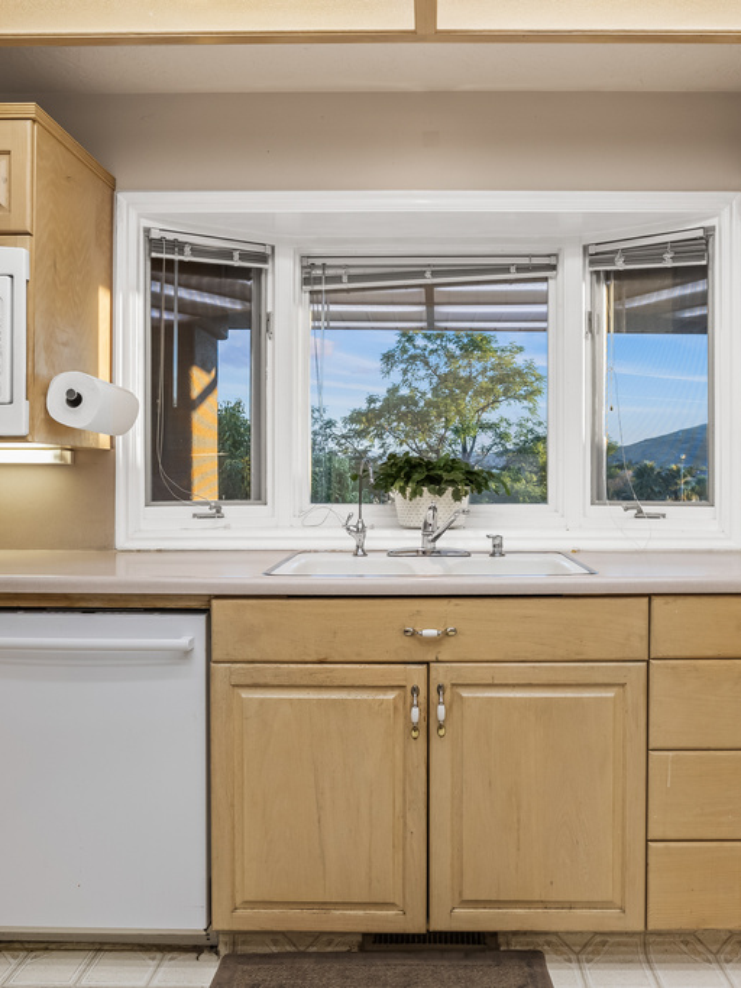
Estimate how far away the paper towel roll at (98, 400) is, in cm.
198.7
